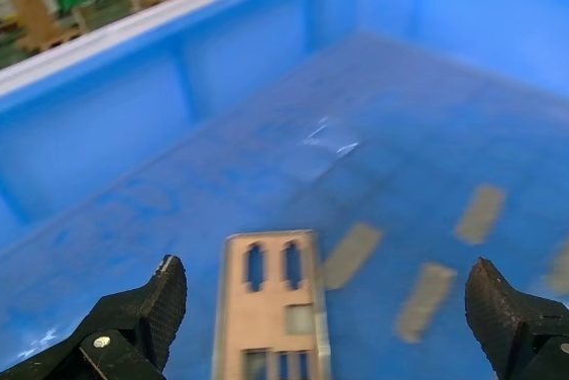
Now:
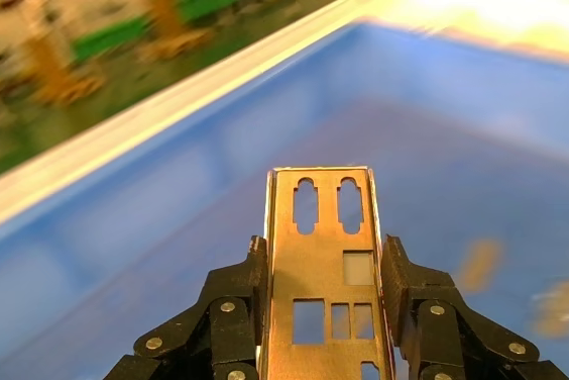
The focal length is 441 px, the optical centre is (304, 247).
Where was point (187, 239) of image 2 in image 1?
[152, 176]
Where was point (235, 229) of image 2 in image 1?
[206, 172]
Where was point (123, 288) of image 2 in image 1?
[77, 227]
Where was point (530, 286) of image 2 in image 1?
[537, 238]
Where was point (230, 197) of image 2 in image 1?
[205, 133]
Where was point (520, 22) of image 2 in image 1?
out of view
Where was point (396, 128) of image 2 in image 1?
[395, 66]
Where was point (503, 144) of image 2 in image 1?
[514, 85]
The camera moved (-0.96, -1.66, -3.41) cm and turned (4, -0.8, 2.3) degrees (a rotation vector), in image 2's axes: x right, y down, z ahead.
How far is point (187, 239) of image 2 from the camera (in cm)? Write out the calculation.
Match in image 1: (152, 176)
Lens distortion: small
With the camera's turn undone = (152, 176) rotated by (-4, 0.8, -2.3) degrees = (158, 213)
Shift in x = 158 - 187 = -29 px
Pixels from centre = 158 - 304 = -146 px
Depth = (focal length * move right - pixels from centre * move ahead) / shift = (441 * (-0.96) - (-146) * (-3.41)) / (-29) = (-423.36 - 497.86) / (-29) = -921.22 / (-29) = 31.8 cm
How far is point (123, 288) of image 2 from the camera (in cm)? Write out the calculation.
Match in image 1: (77, 227)
Lens distortion: small
With the camera's turn undone = (77, 227) rotated by (-4, 0.8, -2.3) degrees = (85, 267)
Shift in x = 85 - 123 = -38 px
Pixels from centre = 85 - 304 = -219 px
Depth = (focal length * move right - pixels from centre * move ahead) / shift = (441 * (-0.96) - (-219) * (-3.41)) / (-38) = (-423.36 - 746.79) / (-38) = -1170.15 / (-38) = 30.8 cm
